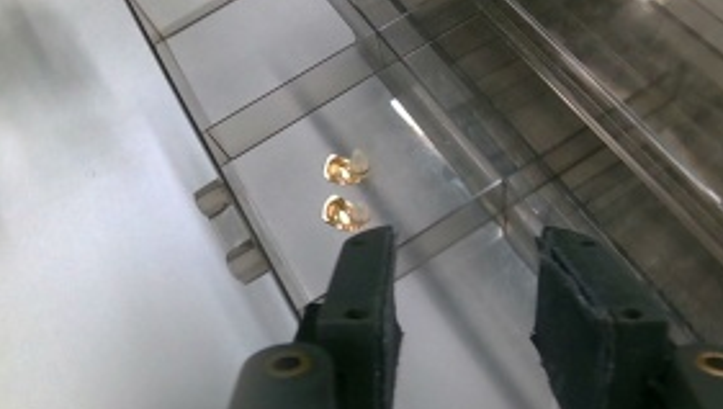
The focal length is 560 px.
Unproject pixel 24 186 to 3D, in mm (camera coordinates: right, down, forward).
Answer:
(-167, -8, 297)

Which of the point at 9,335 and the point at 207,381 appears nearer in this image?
the point at 207,381

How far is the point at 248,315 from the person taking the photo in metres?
0.238

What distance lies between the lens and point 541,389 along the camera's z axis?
20.1 centimetres

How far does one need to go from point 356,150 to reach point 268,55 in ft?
0.277

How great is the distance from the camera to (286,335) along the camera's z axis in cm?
23.0

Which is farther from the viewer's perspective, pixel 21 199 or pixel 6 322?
pixel 21 199

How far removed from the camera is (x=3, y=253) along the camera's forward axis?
27.8 centimetres

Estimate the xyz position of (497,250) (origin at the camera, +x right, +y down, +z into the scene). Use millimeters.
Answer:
(58, 20, 232)

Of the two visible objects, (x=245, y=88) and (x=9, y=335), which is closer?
(x=9, y=335)

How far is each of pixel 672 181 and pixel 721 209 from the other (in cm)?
1.3

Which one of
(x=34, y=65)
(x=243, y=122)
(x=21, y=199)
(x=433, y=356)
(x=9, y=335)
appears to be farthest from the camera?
(x=34, y=65)

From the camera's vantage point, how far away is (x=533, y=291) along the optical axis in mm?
220

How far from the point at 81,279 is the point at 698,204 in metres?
0.249

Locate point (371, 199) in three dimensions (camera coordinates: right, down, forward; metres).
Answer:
(0.005, -0.002, 0.257)

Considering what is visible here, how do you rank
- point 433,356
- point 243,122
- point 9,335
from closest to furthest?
point 243,122 < point 433,356 < point 9,335

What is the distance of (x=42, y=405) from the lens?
235 mm

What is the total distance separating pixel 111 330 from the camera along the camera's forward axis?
9.70 inches

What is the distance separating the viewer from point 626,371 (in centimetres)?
6.9

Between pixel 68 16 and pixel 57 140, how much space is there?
0.096m

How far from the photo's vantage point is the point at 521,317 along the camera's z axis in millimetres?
216

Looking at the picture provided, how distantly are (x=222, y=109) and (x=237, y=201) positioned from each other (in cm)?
14.8

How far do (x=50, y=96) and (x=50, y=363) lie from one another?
0.513 ft
